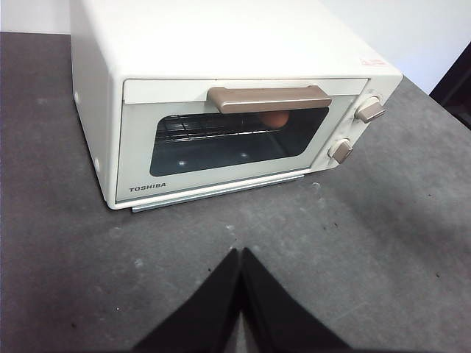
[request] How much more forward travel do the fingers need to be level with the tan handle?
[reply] ~9 inches
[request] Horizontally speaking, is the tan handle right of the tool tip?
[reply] Yes
